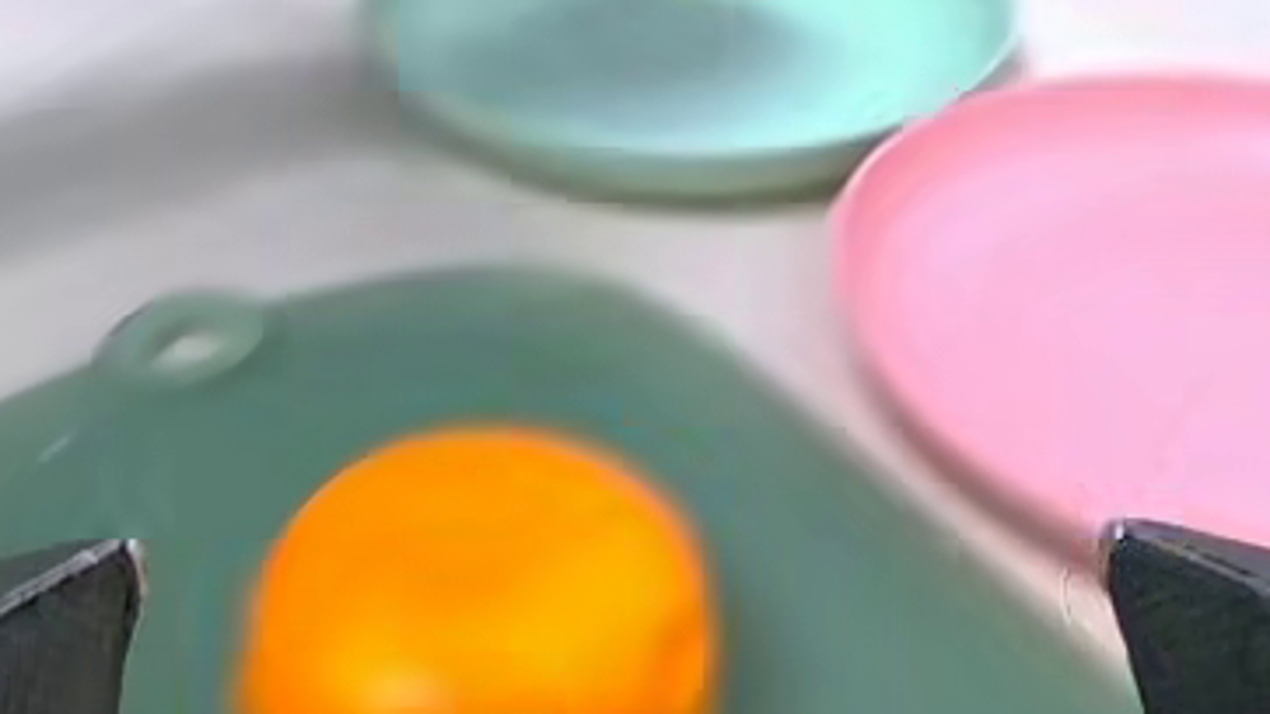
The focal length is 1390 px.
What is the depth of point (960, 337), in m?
0.308
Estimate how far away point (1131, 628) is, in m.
0.097
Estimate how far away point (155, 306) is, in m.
0.328
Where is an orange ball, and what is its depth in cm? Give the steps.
Pixel: (484, 631)
Edges: (250, 629), (712, 713)
Apparent span = √((712 − 250)² + (713 − 629)²) = 470 px
Physical span ≈ 6.6 cm
Distance from the camera = focal length × physical span ÷ apparent span = 1390 × 6.6 ÷ 470 = 19.5 cm
